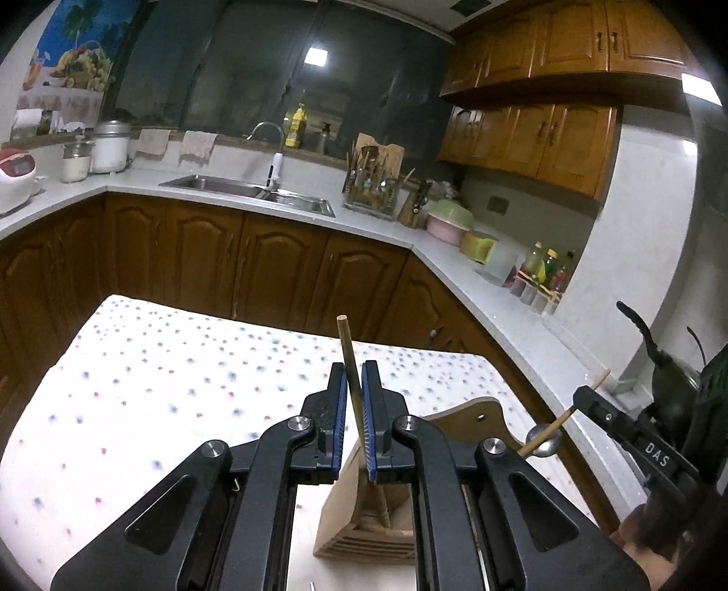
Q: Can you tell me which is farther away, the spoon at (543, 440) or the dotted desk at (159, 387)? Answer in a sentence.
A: Between the dotted desk at (159, 387) and the spoon at (543, 440), the one that lies farther from the camera is the dotted desk.
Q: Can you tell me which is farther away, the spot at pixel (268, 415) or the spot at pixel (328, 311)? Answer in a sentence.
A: Between the spot at pixel (328, 311) and the spot at pixel (268, 415), the one that lies farther from the camera is the spot at pixel (328, 311).
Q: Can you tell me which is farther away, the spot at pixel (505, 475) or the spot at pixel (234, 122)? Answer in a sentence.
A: Between the spot at pixel (234, 122) and the spot at pixel (505, 475), the one that lies farther from the camera is the spot at pixel (234, 122).
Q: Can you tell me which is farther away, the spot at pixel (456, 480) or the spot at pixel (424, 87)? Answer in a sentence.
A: Between the spot at pixel (424, 87) and the spot at pixel (456, 480), the one that lies farther from the camera is the spot at pixel (424, 87).
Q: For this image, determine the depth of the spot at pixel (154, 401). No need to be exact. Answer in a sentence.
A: Measured from the camera, the spot at pixel (154, 401) is 25 centimetres away.
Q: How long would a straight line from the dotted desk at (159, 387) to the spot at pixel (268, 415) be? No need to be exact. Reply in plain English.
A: Straight-line distance, the dotted desk at (159, 387) to the spot at pixel (268, 415): 14 centimetres.
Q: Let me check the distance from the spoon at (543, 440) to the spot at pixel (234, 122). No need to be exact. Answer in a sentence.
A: distance from the spoon at (543, 440) to the spot at pixel (234, 122) is roughly 189 centimetres
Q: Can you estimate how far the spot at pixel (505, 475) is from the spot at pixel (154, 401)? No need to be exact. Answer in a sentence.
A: The Euclidean distance from the spot at pixel (154, 401) to the spot at pixel (505, 475) measures 34 centimetres.
